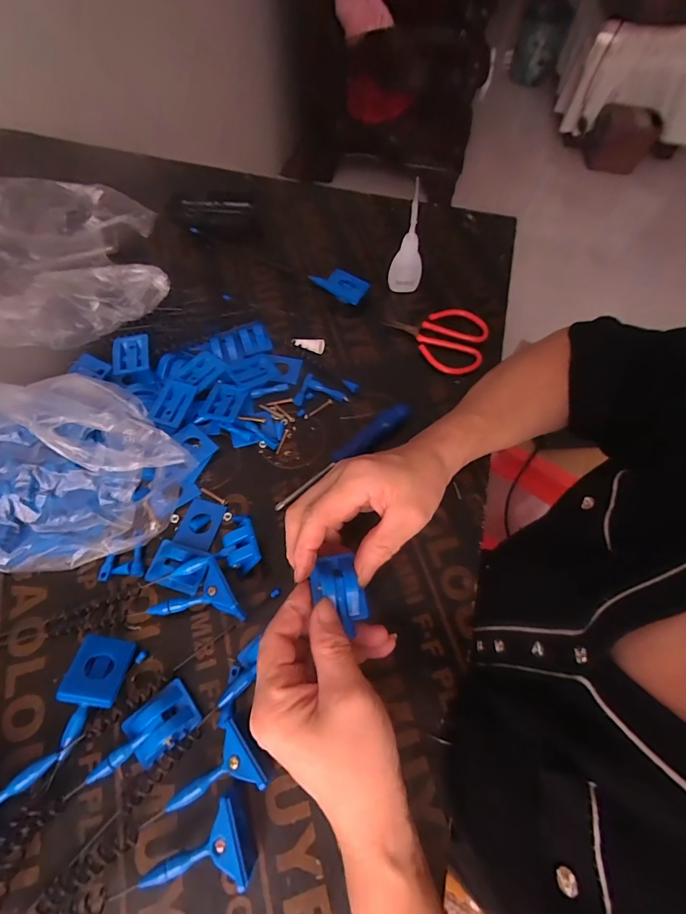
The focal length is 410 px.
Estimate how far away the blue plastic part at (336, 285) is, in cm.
47.0
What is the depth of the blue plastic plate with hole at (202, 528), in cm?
34.7
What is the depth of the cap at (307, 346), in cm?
43.5
